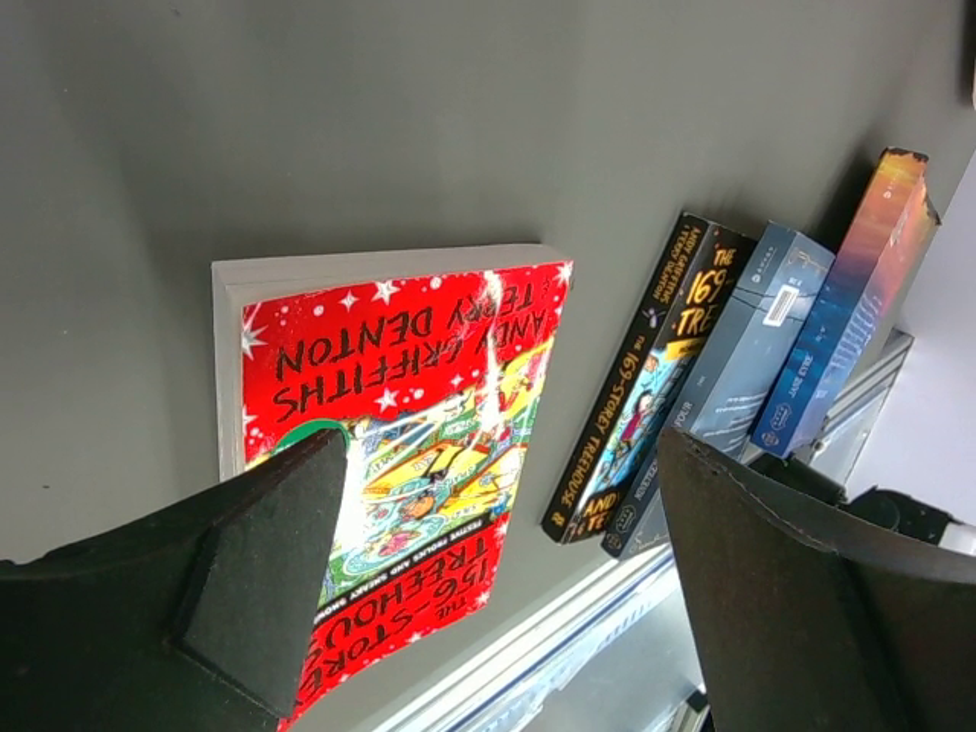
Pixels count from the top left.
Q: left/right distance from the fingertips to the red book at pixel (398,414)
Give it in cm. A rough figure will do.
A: left: 3 cm
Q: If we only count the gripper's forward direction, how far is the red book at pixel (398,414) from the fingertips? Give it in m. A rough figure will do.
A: about 0.04 m
